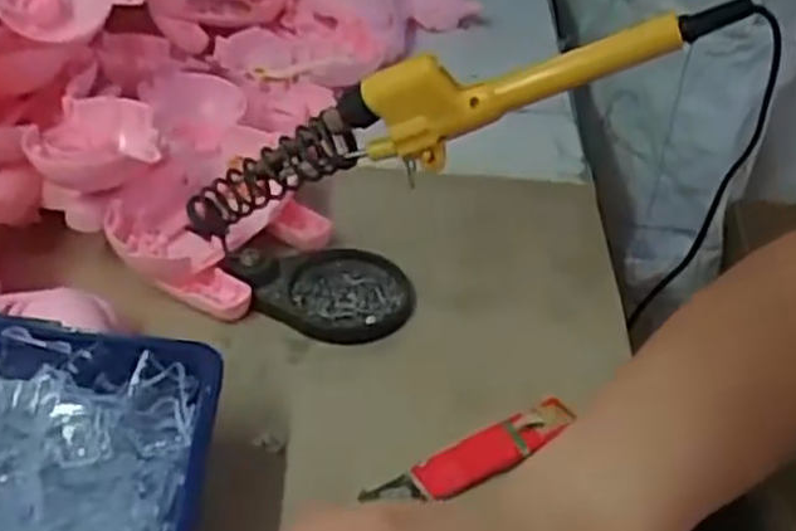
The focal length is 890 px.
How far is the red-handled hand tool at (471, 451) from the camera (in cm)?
39.7
